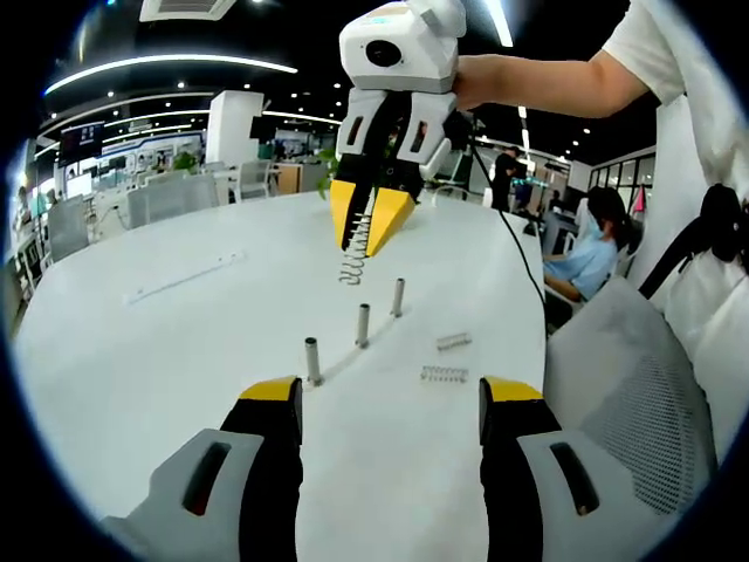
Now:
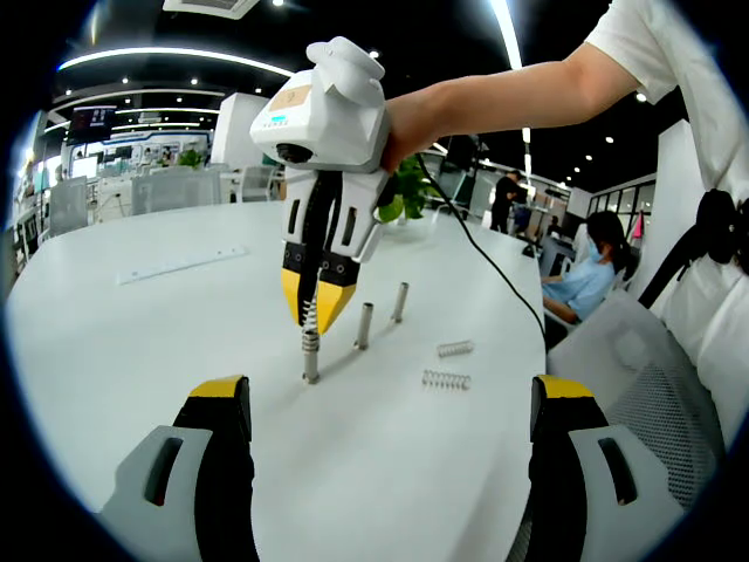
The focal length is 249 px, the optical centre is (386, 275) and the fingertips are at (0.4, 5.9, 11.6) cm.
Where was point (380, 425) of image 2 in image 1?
[381, 422]
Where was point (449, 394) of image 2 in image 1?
[446, 389]
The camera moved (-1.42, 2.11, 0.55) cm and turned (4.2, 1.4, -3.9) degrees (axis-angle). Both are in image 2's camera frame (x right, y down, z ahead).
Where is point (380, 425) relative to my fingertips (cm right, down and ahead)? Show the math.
Match in image 1: (381, 422)
Lens distortion: large, but it mostly cancels out here
With the camera's turn undone = (381, 422) rotated by (-4.2, -1.4, 3.9) degrees = (363, 447)
Parallax in y = 447 - 425 = 22 px
Pixels from centre = 447 - 275 = 172 px
Depth = (focal length * move down - pixels from centre * move ahead) / parallax = (249 * 2.11 - 172 * 0.55) / 22 = (525.39 - 94.6) / 22 = 430.79 / 22 = 19.6 cm
Right of the camera: about -0.5 cm
Down from the camera: about 13.7 cm
Offset = (right, down, depth) - fingertips = (-0.5, 13.7, 19.6) - (0.4, 5.9, 11.6) = (-0.9, 7.8, 8.0) cm
Between the fingers? no
